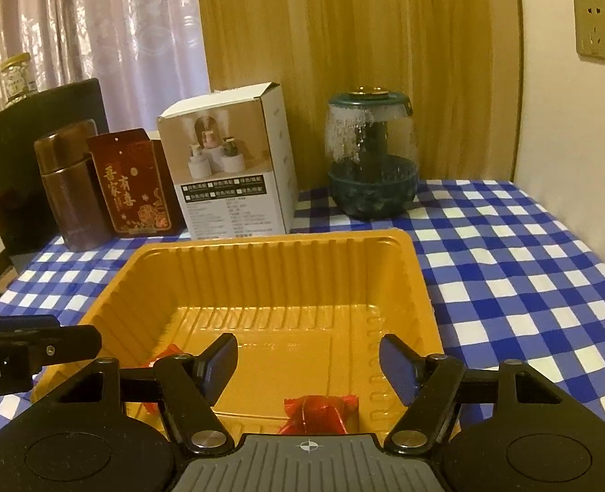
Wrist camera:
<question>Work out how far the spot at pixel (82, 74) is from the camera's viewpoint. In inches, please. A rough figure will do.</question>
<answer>45 in.</answer>
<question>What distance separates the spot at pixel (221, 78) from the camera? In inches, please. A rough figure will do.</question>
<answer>18 in from the camera.</answer>
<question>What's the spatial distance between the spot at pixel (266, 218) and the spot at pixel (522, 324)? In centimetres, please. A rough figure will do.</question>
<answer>About 31 cm apart.</answer>
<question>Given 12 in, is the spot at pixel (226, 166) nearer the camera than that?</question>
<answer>No</answer>
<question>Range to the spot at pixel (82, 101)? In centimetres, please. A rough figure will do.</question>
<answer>Somewhere near 70 cm.</answer>
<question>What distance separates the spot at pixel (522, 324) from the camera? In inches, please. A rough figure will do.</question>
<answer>Looks like 10 in.</answer>
